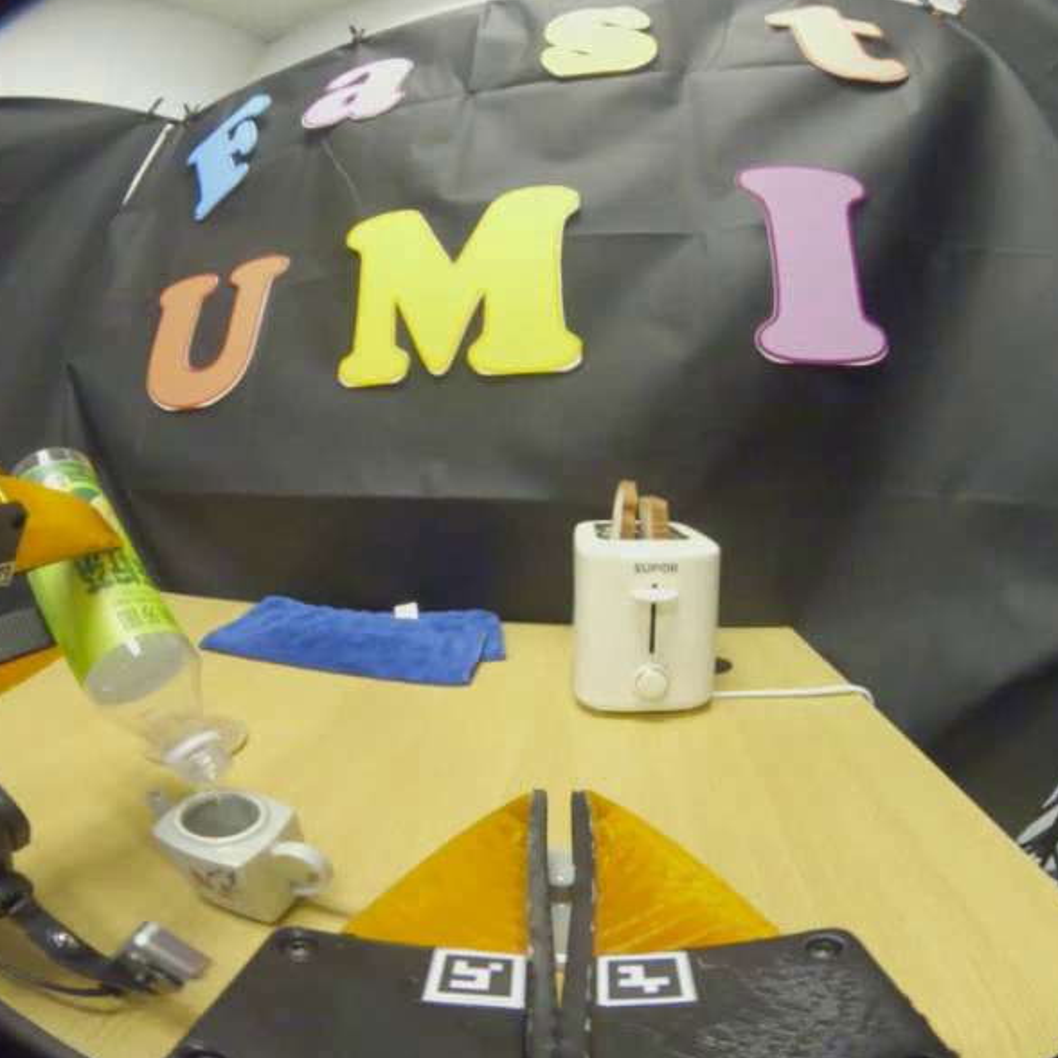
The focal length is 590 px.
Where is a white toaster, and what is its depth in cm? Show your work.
Location: (646, 574)
Opposite edges: (572, 615), (716, 618)
Apparent span = √((716 - 572)² + (618 - 615)²) = 144 px
Physical span ≈ 12.3 cm
Distance = focal length · physical span / apparent span = 590 · 12.3 / 144 = 50.4 cm
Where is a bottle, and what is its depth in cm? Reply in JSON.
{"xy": [135, 661], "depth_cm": 19.9}
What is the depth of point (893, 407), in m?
0.59
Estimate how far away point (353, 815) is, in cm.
34.0
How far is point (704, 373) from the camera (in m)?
0.64
